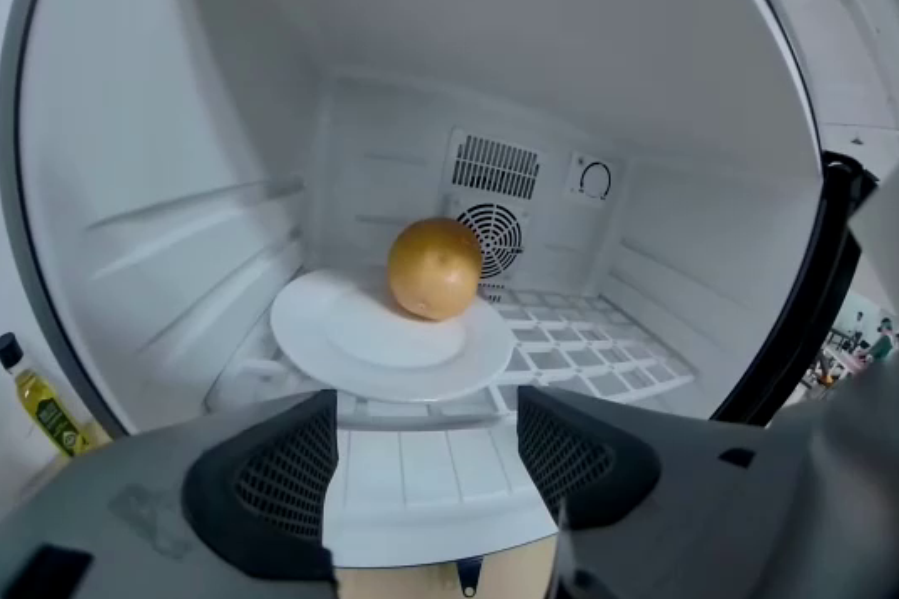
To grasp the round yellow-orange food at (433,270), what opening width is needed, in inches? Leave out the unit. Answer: 2.4
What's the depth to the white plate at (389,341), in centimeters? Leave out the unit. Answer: 14.9
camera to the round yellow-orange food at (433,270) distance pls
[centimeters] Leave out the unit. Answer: 15.5
